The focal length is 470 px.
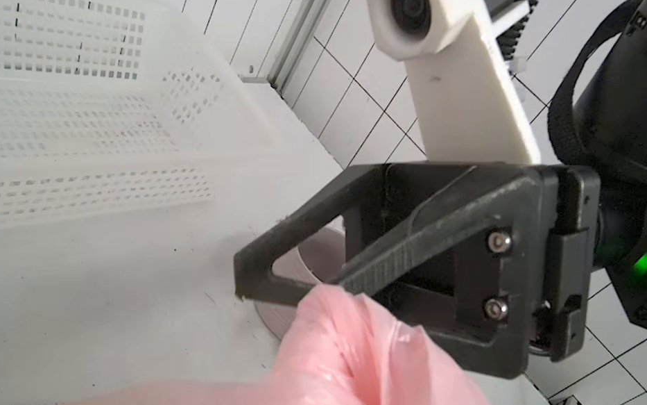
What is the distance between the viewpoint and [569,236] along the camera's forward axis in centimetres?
15.6

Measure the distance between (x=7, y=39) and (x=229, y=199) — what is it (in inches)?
11.02

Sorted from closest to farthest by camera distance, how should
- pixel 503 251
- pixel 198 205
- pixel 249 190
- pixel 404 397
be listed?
pixel 404 397 → pixel 503 251 → pixel 198 205 → pixel 249 190

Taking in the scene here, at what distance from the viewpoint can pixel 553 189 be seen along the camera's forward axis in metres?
0.153

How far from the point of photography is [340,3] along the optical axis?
2.744ft

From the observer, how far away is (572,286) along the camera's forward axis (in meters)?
0.160

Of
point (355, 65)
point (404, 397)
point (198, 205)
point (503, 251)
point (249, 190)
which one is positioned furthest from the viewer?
point (355, 65)

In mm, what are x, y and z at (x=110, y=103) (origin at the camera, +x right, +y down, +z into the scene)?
(-265, -111, 586)

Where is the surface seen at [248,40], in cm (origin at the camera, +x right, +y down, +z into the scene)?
(-12.7, -24.9, 81.8)

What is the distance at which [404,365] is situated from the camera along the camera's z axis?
0.102 meters

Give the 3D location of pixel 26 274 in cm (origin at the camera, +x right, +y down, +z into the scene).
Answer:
(-24.8, 5.7, 37.4)

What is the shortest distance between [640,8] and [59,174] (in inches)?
14.73

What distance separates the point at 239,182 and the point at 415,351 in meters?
0.541

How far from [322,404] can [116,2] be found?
580 millimetres

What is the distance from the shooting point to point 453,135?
0.192m

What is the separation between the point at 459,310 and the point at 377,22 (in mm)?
103

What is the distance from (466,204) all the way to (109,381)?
0.323 meters

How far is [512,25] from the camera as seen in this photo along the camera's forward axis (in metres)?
0.174

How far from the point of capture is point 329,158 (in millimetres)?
816

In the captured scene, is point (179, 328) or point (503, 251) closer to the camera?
point (503, 251)

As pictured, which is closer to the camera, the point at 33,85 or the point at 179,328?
the point at 179,328

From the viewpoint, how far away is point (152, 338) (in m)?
0.395

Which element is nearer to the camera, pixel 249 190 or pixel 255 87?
pixel 249 190
